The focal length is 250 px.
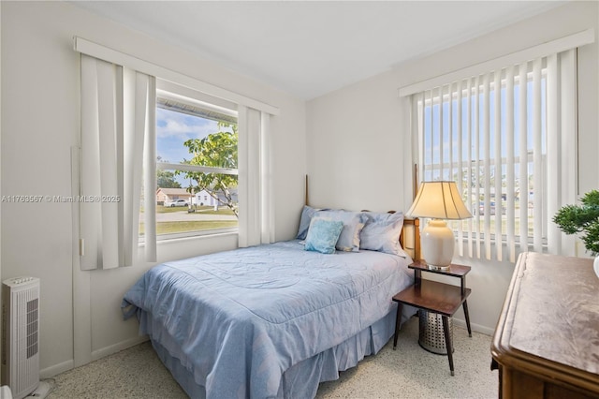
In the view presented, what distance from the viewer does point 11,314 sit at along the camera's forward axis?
4.88ft

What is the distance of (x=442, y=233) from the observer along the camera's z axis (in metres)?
2.01

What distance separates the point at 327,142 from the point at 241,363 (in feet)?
9.05

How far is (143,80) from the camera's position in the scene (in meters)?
2.11

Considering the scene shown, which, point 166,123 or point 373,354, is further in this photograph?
point 166,123

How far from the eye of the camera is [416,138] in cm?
257

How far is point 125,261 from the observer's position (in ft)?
6.64

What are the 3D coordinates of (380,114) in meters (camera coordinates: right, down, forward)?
(0.90, -0.95, 2.84)

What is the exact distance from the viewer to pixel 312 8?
6.17 ft

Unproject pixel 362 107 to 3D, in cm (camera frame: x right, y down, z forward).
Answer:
(75, -109, 300)

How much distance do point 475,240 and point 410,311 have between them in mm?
856

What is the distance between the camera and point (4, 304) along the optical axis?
156 cm

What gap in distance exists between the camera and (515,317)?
0.57m

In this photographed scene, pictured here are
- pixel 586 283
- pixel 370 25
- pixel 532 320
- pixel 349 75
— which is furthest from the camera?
pixel 349 75

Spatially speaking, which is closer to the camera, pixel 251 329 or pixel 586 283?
pixel 586 283

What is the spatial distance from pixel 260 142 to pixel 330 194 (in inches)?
43.8

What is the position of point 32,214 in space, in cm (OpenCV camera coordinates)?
(-177, 10, 169)

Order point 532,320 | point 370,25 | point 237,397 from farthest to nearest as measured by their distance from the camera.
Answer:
1. point 370,25
2. point 237,397
3. point 532,320

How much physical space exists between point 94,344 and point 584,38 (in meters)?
4.14

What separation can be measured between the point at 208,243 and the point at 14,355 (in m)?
1.41

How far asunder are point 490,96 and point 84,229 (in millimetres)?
3374

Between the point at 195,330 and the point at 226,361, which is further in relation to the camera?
the point at 195,330

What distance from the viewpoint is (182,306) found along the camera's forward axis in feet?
5.06
